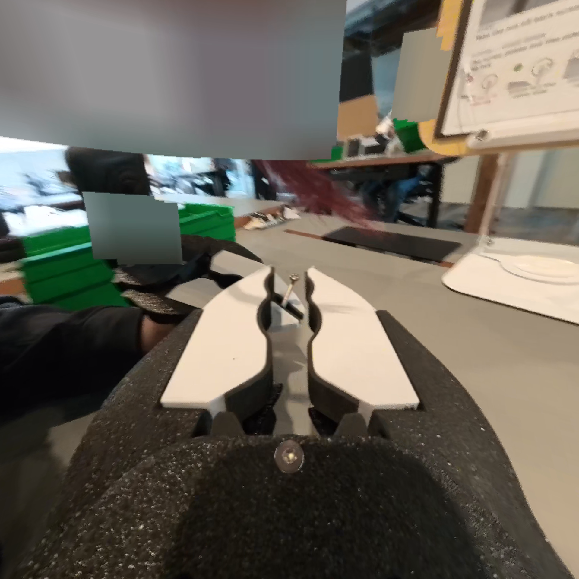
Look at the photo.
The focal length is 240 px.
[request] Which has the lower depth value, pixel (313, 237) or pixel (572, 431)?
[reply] Pretty sure it's pixel (572, 431).
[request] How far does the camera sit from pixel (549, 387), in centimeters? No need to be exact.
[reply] The camera is 18 cm from pixel (549, 387).
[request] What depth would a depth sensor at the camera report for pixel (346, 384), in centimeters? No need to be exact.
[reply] Maybe 7 cm.
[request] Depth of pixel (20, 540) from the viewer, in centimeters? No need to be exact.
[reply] Close to 14 cm.
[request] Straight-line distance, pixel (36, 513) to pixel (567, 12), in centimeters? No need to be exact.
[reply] Approximately 59 cm.
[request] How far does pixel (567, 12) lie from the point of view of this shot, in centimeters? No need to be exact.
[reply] The depth is 23 cm.
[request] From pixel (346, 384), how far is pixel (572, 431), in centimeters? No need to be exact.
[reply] That's roughly 20 cm.
